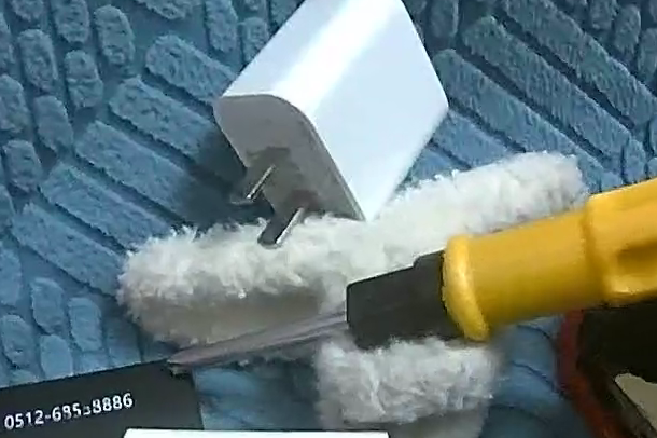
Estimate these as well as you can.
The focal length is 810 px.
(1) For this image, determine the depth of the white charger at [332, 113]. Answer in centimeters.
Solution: 16.0 centimeters.
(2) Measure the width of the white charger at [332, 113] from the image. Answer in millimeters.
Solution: 52 millimeters.
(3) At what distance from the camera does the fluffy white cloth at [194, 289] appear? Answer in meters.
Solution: 0.175 meters.
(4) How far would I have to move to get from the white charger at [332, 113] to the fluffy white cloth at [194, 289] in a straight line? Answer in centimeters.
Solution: 4.8 centimeters.
